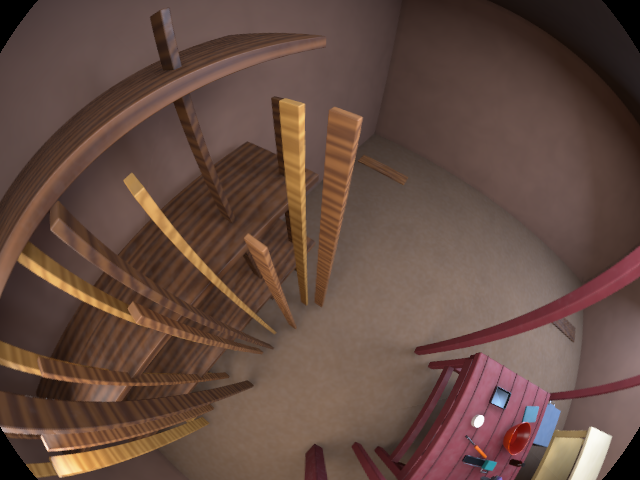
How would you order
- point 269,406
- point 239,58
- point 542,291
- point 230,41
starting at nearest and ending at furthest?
point 239,58, point 230,41, point 269,406, point 542,291

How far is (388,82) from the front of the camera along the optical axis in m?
2.320

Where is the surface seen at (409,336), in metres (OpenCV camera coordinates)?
(0.743, 0.801, 1.634)

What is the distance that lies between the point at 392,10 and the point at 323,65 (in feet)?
4.428

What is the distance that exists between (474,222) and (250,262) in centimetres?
257.0

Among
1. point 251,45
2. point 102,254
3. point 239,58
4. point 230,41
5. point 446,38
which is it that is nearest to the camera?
point 102,254

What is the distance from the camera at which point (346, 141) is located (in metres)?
0.472

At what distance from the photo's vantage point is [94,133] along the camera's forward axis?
18.8 centimetres

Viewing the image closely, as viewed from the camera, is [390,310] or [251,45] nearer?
[251,45]

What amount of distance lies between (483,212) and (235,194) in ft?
9.657

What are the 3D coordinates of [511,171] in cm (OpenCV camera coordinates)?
(248.8, -89.0, 205.1)

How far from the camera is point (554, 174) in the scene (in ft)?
5.196

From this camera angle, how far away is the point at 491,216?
2.373m

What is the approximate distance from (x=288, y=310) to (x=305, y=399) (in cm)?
88.5

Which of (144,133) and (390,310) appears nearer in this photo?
(144,133)

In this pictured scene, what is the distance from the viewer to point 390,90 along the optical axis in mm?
2396

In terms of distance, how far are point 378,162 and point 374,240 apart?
3.837 ft

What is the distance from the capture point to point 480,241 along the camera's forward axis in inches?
84.83

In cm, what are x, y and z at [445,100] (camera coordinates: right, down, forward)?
(152.9, -169.9, 204.8)

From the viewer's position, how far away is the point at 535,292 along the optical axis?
1.814 meters

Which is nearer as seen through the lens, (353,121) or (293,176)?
(353,121)

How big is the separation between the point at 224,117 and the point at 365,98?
185.2 cm

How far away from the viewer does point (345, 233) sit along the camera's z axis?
2.122 meters
